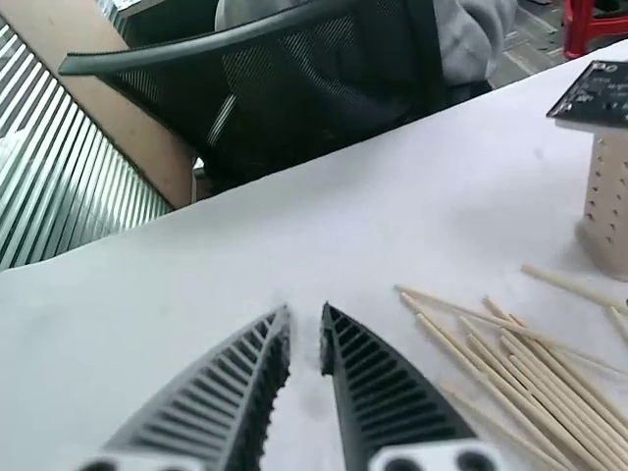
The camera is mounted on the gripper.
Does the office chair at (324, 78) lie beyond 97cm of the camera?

no

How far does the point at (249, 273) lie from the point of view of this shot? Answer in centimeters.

About 48.2cm from the camera.

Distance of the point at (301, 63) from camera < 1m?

yes

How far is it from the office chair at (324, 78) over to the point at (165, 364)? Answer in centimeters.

Somewhere around 41.5cm.

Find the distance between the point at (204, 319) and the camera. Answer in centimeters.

I'd say 46.0cm.

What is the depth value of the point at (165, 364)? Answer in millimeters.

I'd say 438mm.

